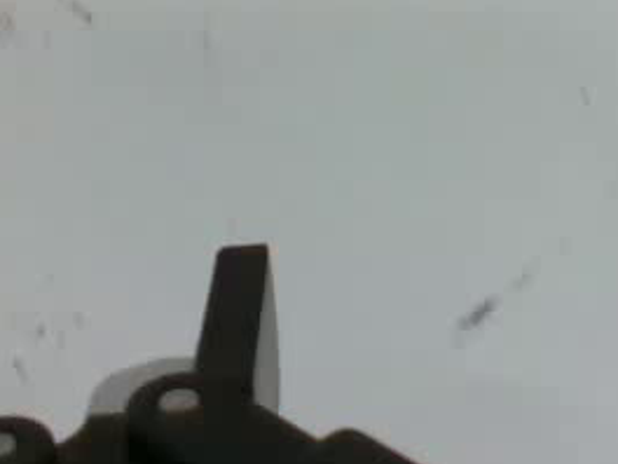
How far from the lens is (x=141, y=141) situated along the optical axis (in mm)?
617

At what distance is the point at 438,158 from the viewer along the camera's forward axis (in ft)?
2.000

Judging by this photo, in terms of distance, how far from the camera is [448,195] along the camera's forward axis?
0.602 meters

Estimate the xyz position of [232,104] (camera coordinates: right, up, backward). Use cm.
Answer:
(-3.4, 5.6, -62.3)

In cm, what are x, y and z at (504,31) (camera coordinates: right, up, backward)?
(8.9, 9.1, -63.5)

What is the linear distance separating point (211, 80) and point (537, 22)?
150mm

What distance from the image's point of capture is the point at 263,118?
0.620 meters

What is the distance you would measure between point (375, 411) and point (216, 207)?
11.1 centimetres

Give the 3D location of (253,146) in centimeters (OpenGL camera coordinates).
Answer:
(-2.4, 3.7, -61.4)

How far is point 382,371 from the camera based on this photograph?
0.570 metres

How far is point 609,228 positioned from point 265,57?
0.170m

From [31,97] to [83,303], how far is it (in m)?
0.103

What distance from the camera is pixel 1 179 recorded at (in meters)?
0.612

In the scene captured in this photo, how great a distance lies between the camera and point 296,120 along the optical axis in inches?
24.36

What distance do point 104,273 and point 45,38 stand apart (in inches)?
4.77

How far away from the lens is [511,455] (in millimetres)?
555

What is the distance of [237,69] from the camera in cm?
63.1

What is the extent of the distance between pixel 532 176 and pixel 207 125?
143mm
